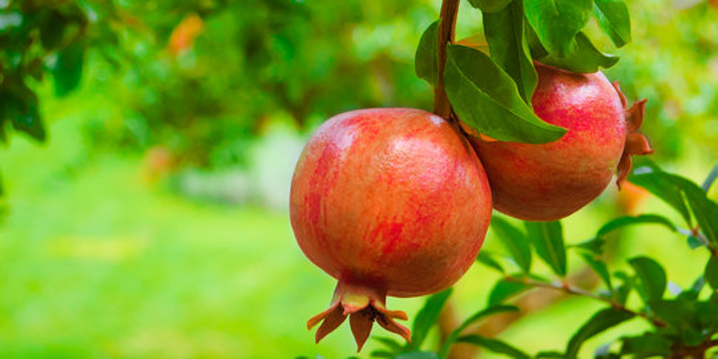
Query: Measure the straight-line distance from the green leaf at (492,100) to the ripe red pomegranate at (388,210).
Result: Straight line: 0.064m.
Query: How wide does the hand have to open to take the ripe red pomegranate at (388,210)?
Result: Looks like 0.079m.
Query: open gripper how much for the green leaf at (492,100)?
Result: 0.026m or so.
Query: Identify whichever of the pomegranate calyx at (632,136) and the ripe red pomegranate at (388,210) lies farther from the camera.
Result: The farther one is the pomegranate calyx.
